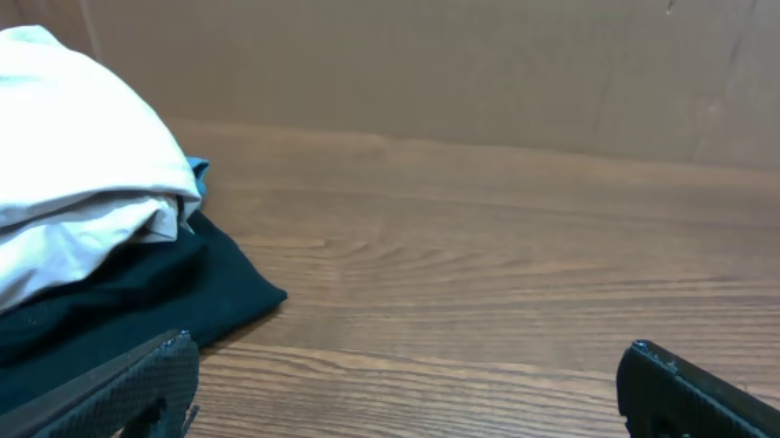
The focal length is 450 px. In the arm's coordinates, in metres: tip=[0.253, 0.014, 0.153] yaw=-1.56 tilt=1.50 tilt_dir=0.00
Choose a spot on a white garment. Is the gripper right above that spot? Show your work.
White garment: pixel (83, 175)
Where the gripper would land: below the picture
Error right in the picture ≈ -0.175 m
Error up in the picture ≈ 0.150 m
Picture right, in the arm's axes = (cos(yaw), sin(yaw)) = (cos(-1.56), sin(-1.56)) = (0.011, -1.000)
Picture up, in the arm's axes = (-sin(yaw), cos(yaw)) = (1.000, 0.011)
Move = error right × picture right + error up × picture up = -0.175 × (0.011, -1.000) + 0.150 × (1.000, 0.011) = (0.148, 0.177) m
New position = tip + move = (0.253, 0.014) + (0.148, 0.177) = (0.401, 0.191) m
Distance to move = √(0.148² + 0.177²) = 0.231 m
Lined up (within 0.02 m)? 0.231 ≥ 0.02, so no
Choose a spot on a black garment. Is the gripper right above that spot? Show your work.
Black garment: pixel (186, 284)
Where the gripper would land: below the picture
Error right in the picture ≈ -0.136 m
Error up in the picture ≈ 0.157 m
Picture right, in the arm's axes = (cos(yaw), sin(yaw)) = (cos(-1.56), sin(-1.56)) = (0.011, -1.000)
Picture up, in the arm's axes = (-sin(yaw), cos(yaw)) = (1.000, 0.011)
Move = error right × picture right + error up × picture up = -0.136 × (0.011, -1.000) + 0.157 × (1.000, 0.011) = (0.156, 0.138) m
New position = tip + move = (0.253, 0.014) + (0.156, 0.138) = (0.409, 0.152) m
Distance to move = √(0.156² + 0.138²) = 0.208 m
Lined up (within 0.02 m)? 0.208 ≥ 0.02, so no
